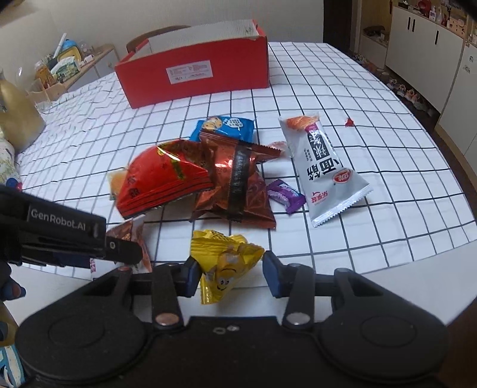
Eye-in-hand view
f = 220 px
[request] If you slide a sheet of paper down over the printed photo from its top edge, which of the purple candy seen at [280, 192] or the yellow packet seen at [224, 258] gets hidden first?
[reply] the purple candy
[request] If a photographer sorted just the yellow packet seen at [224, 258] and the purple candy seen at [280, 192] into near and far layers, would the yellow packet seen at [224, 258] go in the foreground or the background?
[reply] the foreground
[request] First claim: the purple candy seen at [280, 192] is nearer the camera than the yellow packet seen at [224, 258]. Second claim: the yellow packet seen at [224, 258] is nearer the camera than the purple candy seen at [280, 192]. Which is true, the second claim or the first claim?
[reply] the second claim
